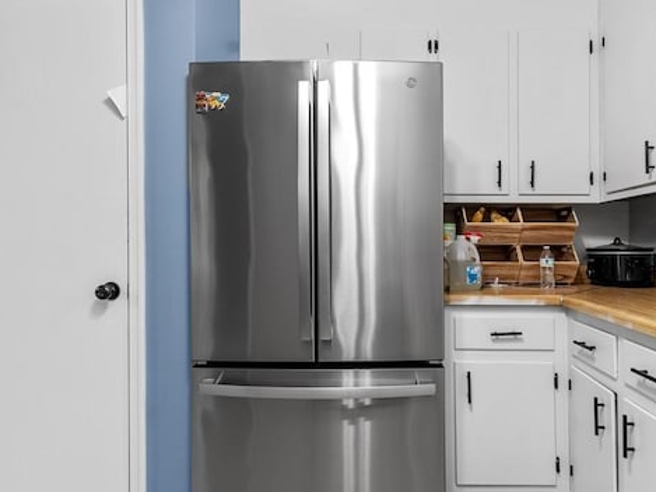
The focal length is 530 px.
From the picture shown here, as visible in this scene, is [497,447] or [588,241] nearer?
[497,447]

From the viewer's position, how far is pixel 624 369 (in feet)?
5.16

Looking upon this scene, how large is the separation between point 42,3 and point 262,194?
103 cm

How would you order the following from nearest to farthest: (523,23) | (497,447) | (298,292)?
(298,292)
(497,447)
(523,23)

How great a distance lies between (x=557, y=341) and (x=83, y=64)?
2.03 m

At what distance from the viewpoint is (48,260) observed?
1.87 meters

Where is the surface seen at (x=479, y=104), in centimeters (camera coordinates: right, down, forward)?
(70, -65, 246)

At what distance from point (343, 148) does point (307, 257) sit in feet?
1.26

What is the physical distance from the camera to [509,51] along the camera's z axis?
2.45 m

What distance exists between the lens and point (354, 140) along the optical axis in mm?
1782

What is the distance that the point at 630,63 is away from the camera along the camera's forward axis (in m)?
2.14

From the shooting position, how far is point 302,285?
176 cm

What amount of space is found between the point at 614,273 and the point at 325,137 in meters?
1.46

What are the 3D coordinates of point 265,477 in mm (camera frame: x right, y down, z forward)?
(-211, 778, 1779)

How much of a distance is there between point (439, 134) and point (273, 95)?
575 mm

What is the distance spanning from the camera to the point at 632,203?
8.76 feet

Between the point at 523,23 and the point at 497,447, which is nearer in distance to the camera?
the point at 497,447

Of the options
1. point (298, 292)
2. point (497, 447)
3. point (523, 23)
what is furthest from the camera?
point (523, 23)

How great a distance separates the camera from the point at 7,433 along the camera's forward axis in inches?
73.9

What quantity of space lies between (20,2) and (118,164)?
658mm

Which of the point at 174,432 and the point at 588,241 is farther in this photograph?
the point at 588,241

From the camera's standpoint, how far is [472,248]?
237cm

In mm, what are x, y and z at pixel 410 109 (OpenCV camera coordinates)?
(277, -458, 1793)
